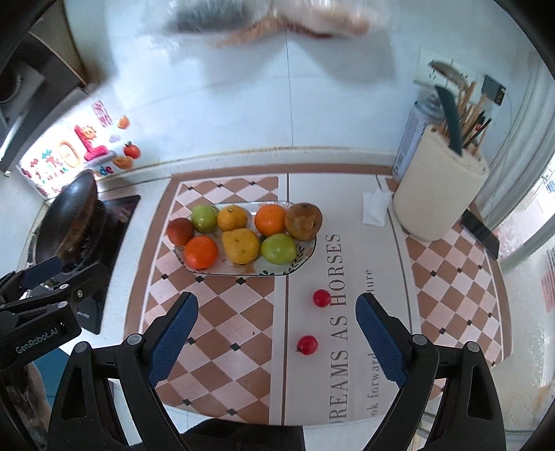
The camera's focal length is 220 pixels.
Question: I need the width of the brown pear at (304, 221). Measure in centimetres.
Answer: I'd estimate 6.3 centimetres.

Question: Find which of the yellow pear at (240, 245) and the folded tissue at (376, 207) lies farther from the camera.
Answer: Farther: the folded tissue

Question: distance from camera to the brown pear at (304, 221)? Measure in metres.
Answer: Its depth is about 0.340 metres.

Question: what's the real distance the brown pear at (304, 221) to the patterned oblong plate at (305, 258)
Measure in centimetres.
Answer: Around 6.7 centimetres.

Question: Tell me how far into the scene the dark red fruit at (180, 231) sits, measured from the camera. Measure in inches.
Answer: Approximately 14.5 inches.

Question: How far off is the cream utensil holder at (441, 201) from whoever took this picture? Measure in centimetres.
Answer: Its depth is about 29.5 centimetres.

